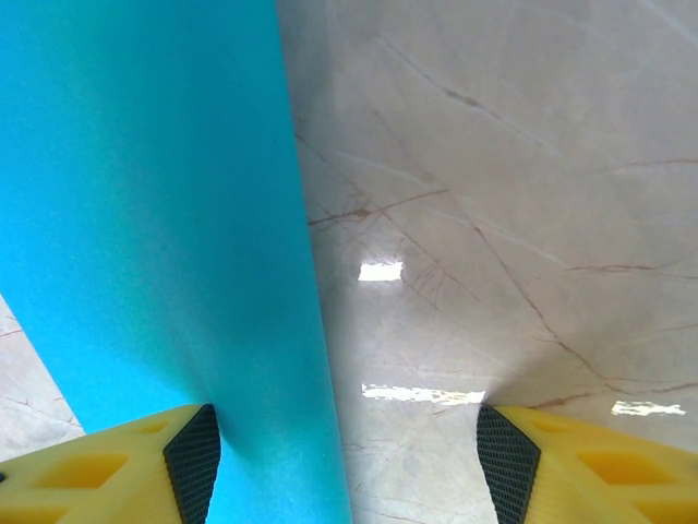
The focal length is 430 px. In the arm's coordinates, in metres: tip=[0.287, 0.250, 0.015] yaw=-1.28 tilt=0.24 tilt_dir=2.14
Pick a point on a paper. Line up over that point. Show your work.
Paper: at (153, 207)
Spot straight below the gripper: (356, 405)
Error right in the picture: about -0.037 m
Error up in the picture: about 0.047 m
Picture right, in the arm's axes = (cos(yaw), sin(yaw)) = (cos(-1.28), sin(-1.28)) = (0.287, -0.958)
Picture up, in the arm's axes = (-sin(yaw), cos(yaw)) = (0.958, 0.287)
Move = error right * picture right + error up * picture up = -0.037 * (0.287, -0.958) + 0.047 * (0.958, 0.287) = (0.034, 0.049) m
New position = tip + move = (0.287, 0.250) + (0.034, 0.049) = (0.321, 0.299) m
Distance to move = sqrt(0.034^2 + 0.049^2) = 0.060 m
Already lined up (within 0.02 m)? 0.060 >= 0.02, so no
